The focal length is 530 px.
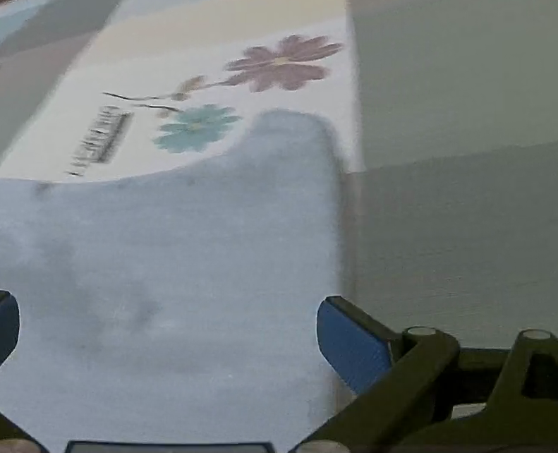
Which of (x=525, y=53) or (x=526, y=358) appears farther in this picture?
(x=525, y=53)

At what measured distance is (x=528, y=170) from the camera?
30.0cm

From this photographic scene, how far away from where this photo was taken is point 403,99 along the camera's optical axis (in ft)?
1.262

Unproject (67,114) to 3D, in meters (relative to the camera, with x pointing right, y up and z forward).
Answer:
(-0.217, 0.115, 0.503)

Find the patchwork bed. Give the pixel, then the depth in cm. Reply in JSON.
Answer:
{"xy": [506, 118], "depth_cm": 33.8}

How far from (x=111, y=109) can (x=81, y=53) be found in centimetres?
18.9

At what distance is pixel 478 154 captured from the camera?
32.2 cm

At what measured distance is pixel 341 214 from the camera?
30.7 centimetres

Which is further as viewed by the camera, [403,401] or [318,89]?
[318,89]

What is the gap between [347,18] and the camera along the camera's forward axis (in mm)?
498

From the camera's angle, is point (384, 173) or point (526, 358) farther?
point (384, 173)

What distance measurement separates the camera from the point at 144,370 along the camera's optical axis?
0.252 metres

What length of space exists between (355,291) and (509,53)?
0.258 meters

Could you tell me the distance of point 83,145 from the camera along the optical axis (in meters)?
0.454

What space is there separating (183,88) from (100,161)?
0.114 metres

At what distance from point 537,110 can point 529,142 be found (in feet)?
0.122

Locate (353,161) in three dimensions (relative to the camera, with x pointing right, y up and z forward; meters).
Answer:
(0.050, 0.043, 0.349)

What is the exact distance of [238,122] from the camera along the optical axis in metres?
0.422
